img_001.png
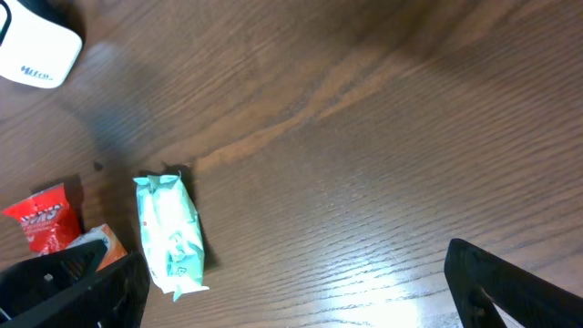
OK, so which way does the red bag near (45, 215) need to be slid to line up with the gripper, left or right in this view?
right
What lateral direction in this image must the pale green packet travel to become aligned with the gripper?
right
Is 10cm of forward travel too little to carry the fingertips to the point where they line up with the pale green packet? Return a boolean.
True
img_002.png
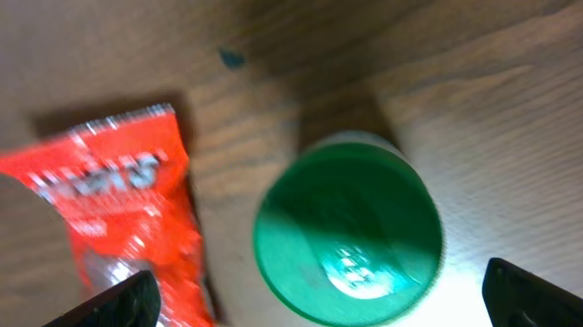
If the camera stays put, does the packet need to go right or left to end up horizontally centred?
right
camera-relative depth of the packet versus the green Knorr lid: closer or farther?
farther
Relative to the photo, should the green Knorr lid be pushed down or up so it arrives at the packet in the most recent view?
up
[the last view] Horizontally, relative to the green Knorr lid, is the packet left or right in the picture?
left
